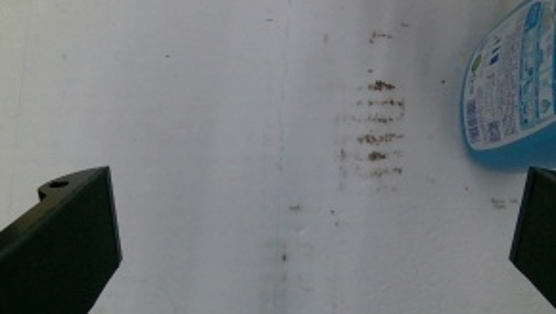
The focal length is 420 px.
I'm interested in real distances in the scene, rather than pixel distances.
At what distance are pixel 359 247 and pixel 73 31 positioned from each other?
0.240 meters

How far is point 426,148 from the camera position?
10.40 inches

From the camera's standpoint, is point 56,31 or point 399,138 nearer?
point 399,138

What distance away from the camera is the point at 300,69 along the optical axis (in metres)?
0.274

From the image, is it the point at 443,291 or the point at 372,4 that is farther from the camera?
the point at 372,4

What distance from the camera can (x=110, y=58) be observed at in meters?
0.282

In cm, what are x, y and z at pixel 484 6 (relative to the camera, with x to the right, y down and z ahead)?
(13.4, -9.8, 27.3)

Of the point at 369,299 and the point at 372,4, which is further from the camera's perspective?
the point at 372,4

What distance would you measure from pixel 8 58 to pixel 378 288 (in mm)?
291

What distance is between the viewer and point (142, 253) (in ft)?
0.870

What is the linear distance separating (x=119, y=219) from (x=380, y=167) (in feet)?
0.562

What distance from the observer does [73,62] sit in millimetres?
284

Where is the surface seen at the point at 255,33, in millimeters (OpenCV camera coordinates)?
(-15, -82, 279)

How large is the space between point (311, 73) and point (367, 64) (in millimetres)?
37

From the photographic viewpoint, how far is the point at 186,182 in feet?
0.884

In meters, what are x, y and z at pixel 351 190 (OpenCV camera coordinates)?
(0.047, 0.021, 0.263)

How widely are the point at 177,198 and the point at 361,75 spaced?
0.143m

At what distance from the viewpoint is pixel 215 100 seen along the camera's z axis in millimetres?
275

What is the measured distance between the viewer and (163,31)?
28.2 centimetres

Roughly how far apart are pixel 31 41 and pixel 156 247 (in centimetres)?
16.7

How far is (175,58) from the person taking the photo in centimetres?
28.0
